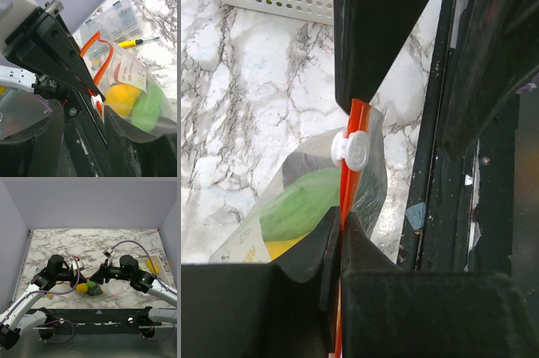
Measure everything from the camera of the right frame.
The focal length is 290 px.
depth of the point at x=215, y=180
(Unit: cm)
35.7 centimeters

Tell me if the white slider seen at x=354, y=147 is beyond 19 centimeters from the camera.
nope

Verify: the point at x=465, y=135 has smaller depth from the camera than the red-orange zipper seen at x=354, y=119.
yep

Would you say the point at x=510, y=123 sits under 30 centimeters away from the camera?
nope

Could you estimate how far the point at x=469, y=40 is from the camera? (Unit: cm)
7.6 centimeters

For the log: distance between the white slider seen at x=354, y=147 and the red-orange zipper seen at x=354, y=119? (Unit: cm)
1.1 centimeters

